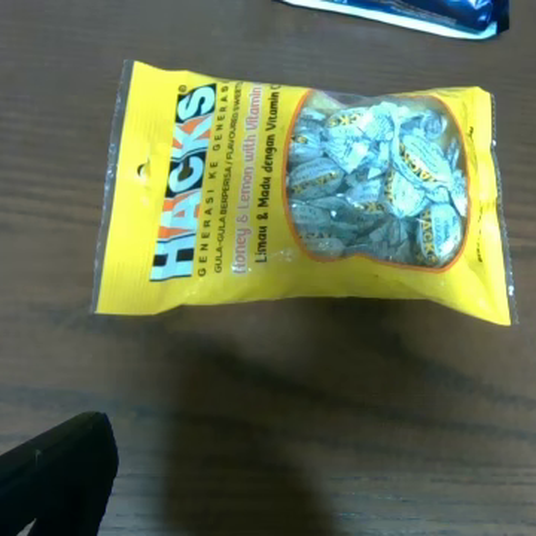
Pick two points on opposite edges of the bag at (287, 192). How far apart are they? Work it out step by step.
Actual span ≈ 16.5 cm
Edges: (106, 187), (499, 198)
Span in pixels = sqrt((499 - 106)^2 + (198 - 187)^2) = 393 px
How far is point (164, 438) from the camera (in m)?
0.18
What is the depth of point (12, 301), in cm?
19.6
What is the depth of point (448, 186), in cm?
19.8
